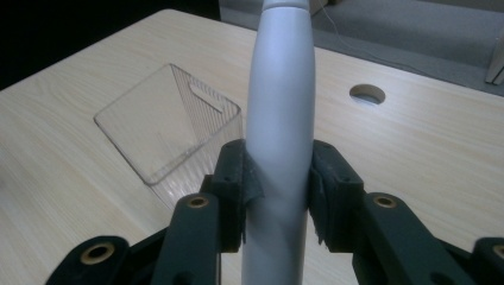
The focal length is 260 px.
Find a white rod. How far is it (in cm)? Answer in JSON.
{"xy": [281, 111], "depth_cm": 8.6}
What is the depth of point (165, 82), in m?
0.26
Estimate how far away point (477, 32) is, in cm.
149.9
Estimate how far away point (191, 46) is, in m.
0.51
